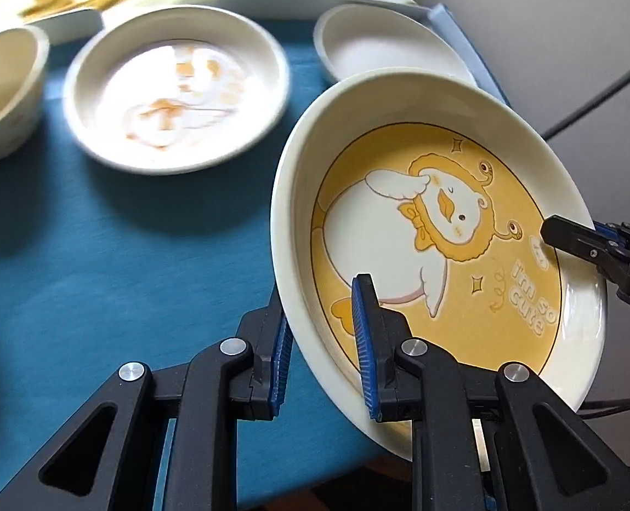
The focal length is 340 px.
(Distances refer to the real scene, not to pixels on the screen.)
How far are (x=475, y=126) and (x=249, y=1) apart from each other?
23.1 cm

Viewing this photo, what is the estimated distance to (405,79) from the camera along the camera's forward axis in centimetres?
14.4

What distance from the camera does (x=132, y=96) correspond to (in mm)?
201

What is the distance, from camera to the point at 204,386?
6.8cm

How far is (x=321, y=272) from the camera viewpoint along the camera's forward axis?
0.130 m

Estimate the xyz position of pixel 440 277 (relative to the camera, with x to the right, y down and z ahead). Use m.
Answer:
(0.055, 0.011, 0.144)

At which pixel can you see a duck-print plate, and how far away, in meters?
[178,87], 0.216 meters

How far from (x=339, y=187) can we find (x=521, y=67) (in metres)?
0.655

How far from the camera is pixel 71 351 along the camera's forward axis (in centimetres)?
15.7

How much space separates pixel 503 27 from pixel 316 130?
2.323 feet

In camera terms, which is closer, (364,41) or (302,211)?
(302,211)

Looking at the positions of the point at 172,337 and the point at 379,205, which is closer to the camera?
the point at 379,205

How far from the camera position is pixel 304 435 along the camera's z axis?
18.3cm

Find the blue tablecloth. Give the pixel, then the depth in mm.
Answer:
[107, 257], 182 mm

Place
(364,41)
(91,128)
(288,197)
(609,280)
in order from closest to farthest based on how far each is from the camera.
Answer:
(288,197) < (609,280) < (91,128) < (364,41)

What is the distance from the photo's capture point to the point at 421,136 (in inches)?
6.40

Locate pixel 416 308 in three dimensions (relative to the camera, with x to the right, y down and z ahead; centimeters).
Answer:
(4.2, 2.3, 13.7)

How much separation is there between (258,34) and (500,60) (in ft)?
1.999

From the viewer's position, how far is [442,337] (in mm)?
136
